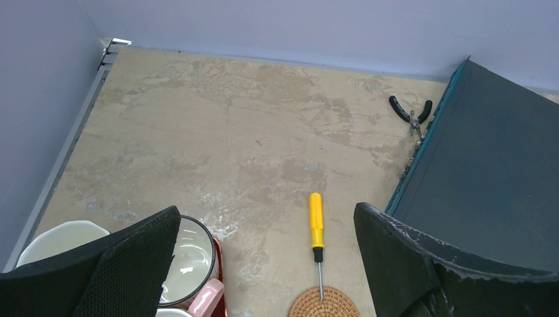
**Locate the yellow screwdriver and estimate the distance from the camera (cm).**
(316, 228), 39.7 centimeters

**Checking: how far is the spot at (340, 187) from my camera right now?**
About 44.8 centimeters.

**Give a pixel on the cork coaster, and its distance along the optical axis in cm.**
(323, 304), 36.2 centimeters

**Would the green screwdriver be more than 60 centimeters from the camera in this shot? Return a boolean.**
Green screwdriver not found.

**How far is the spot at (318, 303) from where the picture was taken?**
About 36.2 centimeters.

